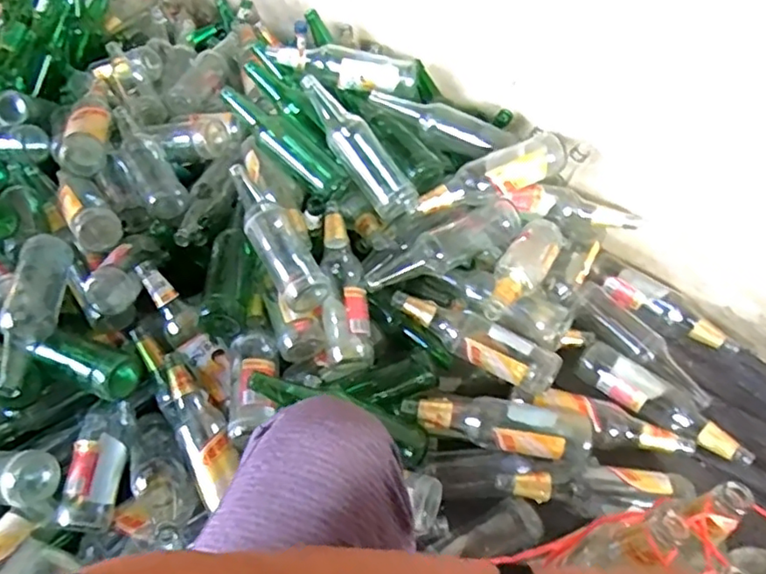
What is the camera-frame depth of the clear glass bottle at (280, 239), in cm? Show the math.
Edge pixels: (231, 166), (318, 308)
Real span across the line of sight ~ 25.3 cm
Apparent span = sqrt((318 - 231)**2 + (308 - 166)**2) = 167 px
Focal length ~ 610 px
Depth = focal length * real span / apparent span = 610 * 25.3 / 167 = 92.4 cm
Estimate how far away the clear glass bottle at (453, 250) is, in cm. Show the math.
Edge pixels: (367, 284), (519, 214)
Real span across the line of sight ~ 26.9 cm
Apparent span = sqrt((519 - 367)**2 + (284 - 214)**2) = 167 px
Depth = focal length * real span / apparent span = 610 * 26.9 / 167 = 98.3 cm
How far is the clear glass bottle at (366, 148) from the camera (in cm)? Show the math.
Edge pixels: (304, 76), (405, 213)
Real span across the line of sight ~ 27.8 cm
Apparent span = sqrt((405 - 304)**2 + (213 - 76)**2) = 170 px
Depth = focal length * real span / apparent span = 610 * 27.8 / 170 = 99.8 cm
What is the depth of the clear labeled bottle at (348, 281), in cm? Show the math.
Edge pixels: (332, 202), (338, 378)
Real span across the line of sight ~ 27.2 cm
Apparent span = sqrt((338 - 332)**2 + (378 - 202)**2) = 176 px
Depth = focal length * real span / apparent span = 610 * 27.2 / 176 = 94.3 cm
